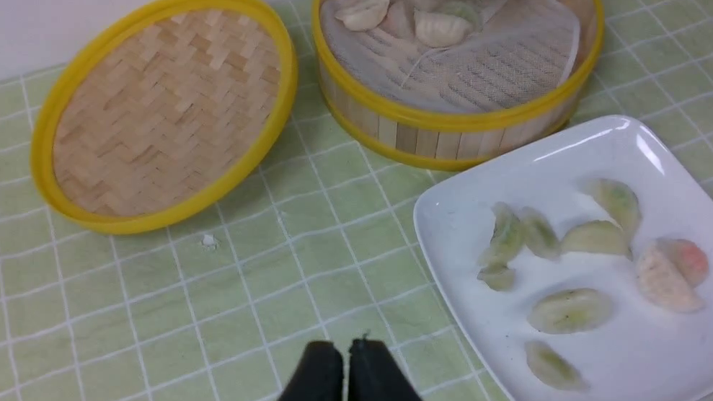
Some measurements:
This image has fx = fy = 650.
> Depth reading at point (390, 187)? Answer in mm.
583 mm
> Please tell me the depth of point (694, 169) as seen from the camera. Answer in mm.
587 mm
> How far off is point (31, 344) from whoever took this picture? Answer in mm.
514 mm
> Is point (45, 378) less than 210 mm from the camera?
Nope
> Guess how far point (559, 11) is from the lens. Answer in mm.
633 mm
